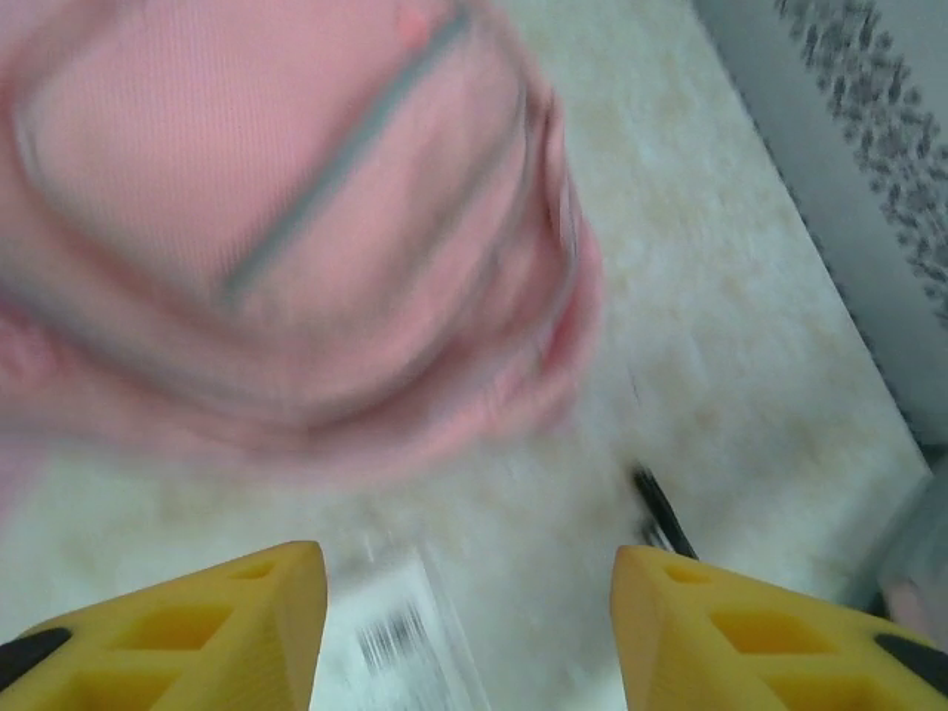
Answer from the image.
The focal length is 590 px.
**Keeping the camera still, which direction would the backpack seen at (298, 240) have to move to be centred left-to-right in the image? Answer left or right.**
right

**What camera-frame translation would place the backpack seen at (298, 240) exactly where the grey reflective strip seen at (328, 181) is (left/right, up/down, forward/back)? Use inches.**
right by 0.4 inches / up by 1.1 inches / forward by 0.5 inches

